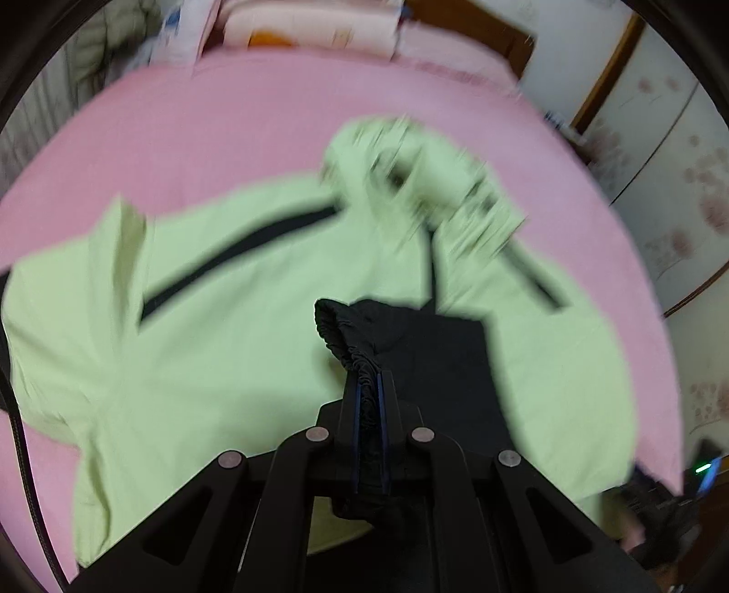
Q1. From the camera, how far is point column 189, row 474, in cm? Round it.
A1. The camera is 13 centimeters from point column 189, row 474.

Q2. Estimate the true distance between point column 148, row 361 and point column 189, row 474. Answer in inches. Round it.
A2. Looks like 3 inches.

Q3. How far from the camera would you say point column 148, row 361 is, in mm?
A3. 151 millimeters.

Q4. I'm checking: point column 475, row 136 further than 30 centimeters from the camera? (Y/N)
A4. Y.

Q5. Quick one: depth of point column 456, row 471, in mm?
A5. It's 62 millimeters away.

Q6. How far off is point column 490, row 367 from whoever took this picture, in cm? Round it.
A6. It's roughly 21 centimeters from the lens.

